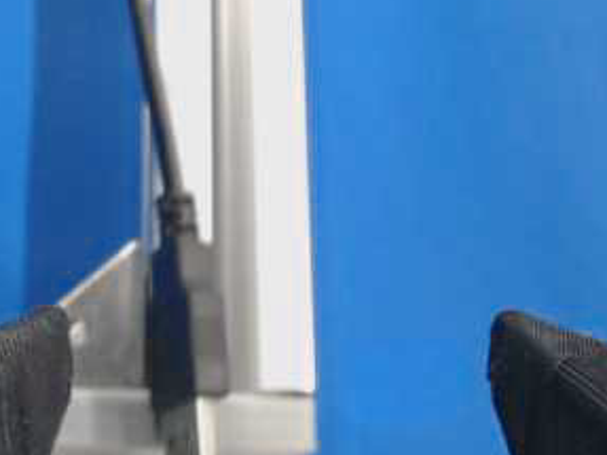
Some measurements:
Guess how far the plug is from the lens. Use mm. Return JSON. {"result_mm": 230}
